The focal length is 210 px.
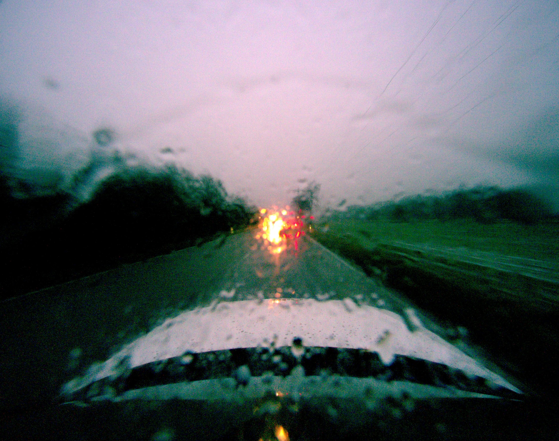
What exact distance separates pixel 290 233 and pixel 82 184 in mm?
15443

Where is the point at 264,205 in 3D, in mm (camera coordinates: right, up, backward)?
(-5287, 3696, -57714)

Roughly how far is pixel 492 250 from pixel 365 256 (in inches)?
661

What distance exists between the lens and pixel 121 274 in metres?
6.05

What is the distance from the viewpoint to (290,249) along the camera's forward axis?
2045cm

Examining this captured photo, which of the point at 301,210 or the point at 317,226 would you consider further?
the point at 301,210

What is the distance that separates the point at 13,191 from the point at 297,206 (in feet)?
167

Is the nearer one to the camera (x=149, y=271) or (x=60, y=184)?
(x=149, y=271)

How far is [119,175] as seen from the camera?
14.0 m

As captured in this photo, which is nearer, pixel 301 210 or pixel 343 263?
pixel 343 263

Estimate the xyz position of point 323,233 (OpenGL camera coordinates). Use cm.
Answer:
(377, -132, -1970)

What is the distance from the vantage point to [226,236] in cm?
2055

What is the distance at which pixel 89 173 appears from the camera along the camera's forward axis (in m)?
12.6

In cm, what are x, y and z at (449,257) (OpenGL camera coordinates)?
(1135, -258, -1432)

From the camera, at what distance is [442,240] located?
2652 centimetres

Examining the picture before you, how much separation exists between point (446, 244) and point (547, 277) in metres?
12.9

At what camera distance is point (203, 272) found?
20.7 ft

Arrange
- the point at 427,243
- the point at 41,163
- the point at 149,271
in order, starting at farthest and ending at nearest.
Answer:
the point at 427,243
the point at 41,163
the point at 149,271

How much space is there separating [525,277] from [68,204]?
902 inches

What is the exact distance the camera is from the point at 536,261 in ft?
42.4

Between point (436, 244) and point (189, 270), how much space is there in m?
25.8

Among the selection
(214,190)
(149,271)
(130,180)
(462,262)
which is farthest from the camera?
(214,190)

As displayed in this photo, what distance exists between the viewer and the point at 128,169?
46.8 feet
